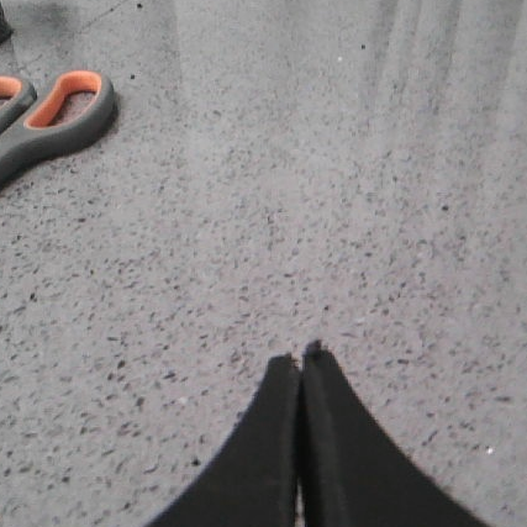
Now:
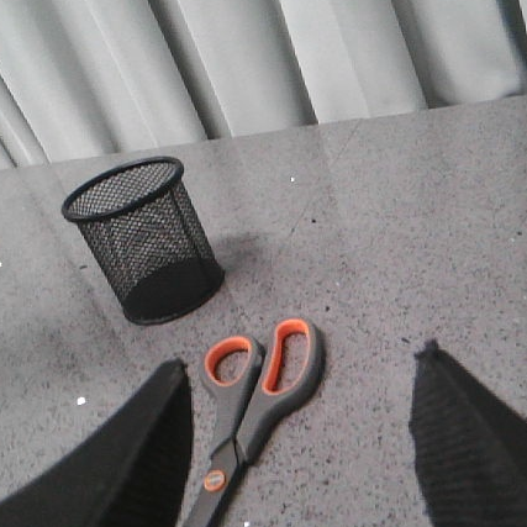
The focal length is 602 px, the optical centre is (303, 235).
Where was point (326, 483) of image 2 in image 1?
[81, 220]
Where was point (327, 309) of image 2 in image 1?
[132, 77]
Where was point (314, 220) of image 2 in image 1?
[140, 5]
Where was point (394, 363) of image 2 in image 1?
[198, 129]
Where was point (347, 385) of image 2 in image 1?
[136, 141]
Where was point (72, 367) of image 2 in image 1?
out of view
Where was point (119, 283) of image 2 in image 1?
out of view
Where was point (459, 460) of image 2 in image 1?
on the gripper
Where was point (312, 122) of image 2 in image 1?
out of view
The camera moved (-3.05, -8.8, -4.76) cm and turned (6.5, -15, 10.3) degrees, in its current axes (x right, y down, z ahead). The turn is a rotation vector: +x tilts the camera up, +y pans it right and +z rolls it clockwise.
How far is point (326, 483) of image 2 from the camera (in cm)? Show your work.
In image 1: (81, 220)
Lens distortion: small
Without the rotation = (81, 220) rotated by (-6.5, 15, -10.3) degrees = (253, 312)
Disparity in y = 312 - 483 = -171 px
Pixels from centre = 312 - 235 = 77 px
Depth = (focal length · move down - pixels from centre · move ahead) / disparity = (602 · (-8.8) - 77 · (-4.76)) / (-171) = (-5297.6 - (-366.52)) / (-171) = -4931.08 / (-171) = 28.8 cm
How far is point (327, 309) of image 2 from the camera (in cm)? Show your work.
In image 1: (132, 77)
Lens distortion: small
Without the rotation = (132, 77) rotated by (-6.5, 15, -10.3) degrees = (277, 170)
Disparity in y = 170 - 309 = -139 px
Pixels from centre = 170 - 235 = -65 px
Depth = (focal length · move down - pixels from centre · move ahead) / disparity = (602 · (-8.8) - (-65) · (-4.76)) / (-139) = (-5297.6 - 309.4) / (-139) = -5607 / (-139) = 40.3 cm
